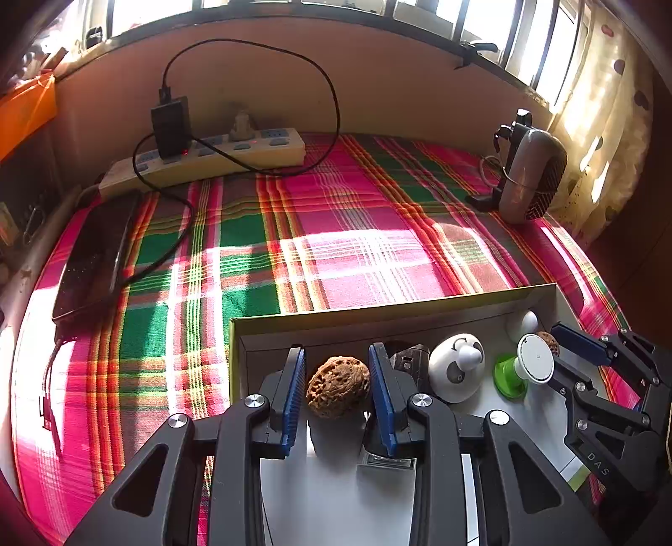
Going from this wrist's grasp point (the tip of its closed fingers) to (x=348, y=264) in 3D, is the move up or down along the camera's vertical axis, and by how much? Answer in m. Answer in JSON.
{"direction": "up", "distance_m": 0.050}

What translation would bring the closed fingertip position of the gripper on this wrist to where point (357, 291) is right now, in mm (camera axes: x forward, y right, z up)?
(42, 15, 31)

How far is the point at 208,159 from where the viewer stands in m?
0.230

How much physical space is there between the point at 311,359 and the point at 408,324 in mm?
58

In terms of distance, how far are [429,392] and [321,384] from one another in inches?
2.39

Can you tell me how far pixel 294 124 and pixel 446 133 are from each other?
0.297 m

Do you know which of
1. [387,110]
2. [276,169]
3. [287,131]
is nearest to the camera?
[276,169]

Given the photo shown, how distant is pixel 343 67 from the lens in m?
0.283

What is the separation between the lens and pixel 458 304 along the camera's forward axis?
140 mm

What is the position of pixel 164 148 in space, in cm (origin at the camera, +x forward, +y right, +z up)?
(21.6, -19.5, 15.5)

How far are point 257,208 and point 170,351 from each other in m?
0.142

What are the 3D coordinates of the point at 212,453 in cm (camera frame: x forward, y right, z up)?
(6.2, -3.9, -5.3)

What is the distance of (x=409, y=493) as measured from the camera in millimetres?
97

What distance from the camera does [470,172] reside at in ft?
1.193

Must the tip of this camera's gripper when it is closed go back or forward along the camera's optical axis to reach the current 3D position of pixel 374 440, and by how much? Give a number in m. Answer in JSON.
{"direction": "back", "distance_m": 0.031}

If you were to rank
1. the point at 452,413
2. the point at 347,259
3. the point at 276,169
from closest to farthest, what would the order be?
1. the point at 452,413
2. the point at 347,259
3. the point at 276,169

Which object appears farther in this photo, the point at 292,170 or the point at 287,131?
the point at 287,131

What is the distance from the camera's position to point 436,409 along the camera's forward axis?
0.071 meters

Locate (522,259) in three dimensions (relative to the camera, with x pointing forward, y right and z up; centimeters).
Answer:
(23.4, 20.8, 2.9)

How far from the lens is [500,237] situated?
25.1 cm

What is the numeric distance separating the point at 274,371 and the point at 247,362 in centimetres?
1.6

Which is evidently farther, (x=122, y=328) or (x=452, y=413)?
(x=122, y=328)

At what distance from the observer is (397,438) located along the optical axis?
0.064m

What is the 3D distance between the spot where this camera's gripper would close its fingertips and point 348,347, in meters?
0.014

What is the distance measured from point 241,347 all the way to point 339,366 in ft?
0.162

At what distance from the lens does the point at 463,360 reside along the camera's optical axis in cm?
12.4
